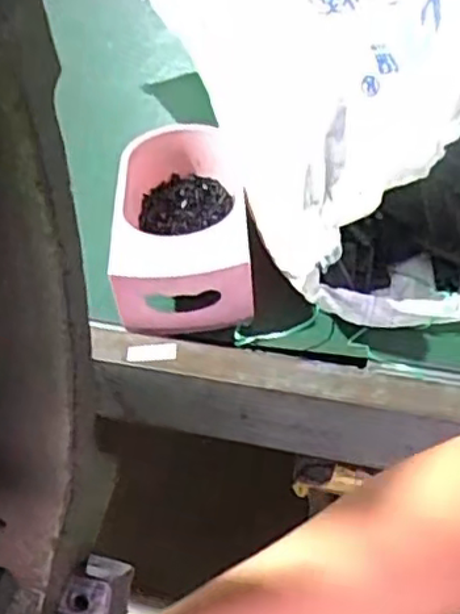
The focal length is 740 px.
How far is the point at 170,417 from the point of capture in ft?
2.68

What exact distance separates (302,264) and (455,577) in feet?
1.68

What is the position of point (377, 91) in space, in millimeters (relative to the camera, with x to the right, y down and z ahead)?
(158, -224, 839)

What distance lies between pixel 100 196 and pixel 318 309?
69.0 cm

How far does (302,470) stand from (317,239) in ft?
1.13

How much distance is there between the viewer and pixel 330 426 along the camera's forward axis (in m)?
0.75

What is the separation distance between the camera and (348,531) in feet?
1.17

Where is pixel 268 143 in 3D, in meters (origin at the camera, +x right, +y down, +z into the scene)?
(0.048, -0.195, 0.959)

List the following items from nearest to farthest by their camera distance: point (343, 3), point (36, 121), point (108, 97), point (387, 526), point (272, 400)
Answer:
point (36, 121), point (387, 526), point (272, 400), point (343, 3), point (108, 97)

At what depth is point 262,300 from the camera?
80.8 centimetres

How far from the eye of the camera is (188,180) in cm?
104.6

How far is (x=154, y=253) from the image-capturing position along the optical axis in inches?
31.45

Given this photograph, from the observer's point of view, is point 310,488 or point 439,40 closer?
point 439,40

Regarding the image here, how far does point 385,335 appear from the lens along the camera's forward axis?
2.630ft

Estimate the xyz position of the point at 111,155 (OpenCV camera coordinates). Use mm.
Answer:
(-216, -267, 1417)

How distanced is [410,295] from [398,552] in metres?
0.51

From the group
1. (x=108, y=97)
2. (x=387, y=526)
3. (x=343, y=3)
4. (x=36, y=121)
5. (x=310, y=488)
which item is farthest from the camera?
(x=108, y=97)

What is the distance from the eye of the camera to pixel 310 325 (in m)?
0.81

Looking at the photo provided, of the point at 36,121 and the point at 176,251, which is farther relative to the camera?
the point at 176,251

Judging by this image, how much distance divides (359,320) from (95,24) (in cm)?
81.8

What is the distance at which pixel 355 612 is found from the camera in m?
0.35

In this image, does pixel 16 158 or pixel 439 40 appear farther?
pixel 439 40

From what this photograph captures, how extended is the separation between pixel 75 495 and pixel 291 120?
75.5 centimetres
